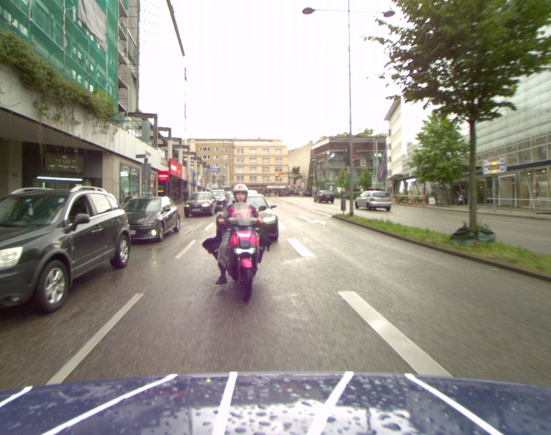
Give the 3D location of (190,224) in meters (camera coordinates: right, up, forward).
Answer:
(-4.49, -0.34, 17.17)

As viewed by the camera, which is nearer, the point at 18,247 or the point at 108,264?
the point at 18,247

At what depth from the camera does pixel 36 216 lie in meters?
5.67

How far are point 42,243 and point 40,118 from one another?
32.2 feet

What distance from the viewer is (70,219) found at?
5.46 metres

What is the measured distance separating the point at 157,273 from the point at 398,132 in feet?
262

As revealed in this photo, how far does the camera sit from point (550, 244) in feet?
36.0

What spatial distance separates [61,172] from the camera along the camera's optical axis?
16144mm

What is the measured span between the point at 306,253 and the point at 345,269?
2015mm

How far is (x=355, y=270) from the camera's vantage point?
7.35 m

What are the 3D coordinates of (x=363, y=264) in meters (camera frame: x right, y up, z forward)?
(1.84, -1.01, 7.82)

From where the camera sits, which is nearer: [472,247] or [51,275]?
[51,275]

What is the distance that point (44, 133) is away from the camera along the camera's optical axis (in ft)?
42.3

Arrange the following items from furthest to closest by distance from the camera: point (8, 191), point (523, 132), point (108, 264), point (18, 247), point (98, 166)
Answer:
point (523, 132)
point (98, 166)
point (8, 191)
point (108, 264)
point (18, 247)

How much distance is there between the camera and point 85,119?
14.7m

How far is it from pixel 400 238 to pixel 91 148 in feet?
49.5

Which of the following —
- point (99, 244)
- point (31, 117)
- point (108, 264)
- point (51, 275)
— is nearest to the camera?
point (51, 275)

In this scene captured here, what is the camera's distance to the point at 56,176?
52.6 feet

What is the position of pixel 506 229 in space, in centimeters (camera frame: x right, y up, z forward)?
(935, -43, 1556)

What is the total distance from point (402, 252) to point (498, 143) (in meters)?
36.7

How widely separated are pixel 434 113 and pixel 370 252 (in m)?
3.88

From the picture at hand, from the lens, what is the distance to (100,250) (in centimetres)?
589

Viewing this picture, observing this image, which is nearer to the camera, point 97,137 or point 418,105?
point 418,105
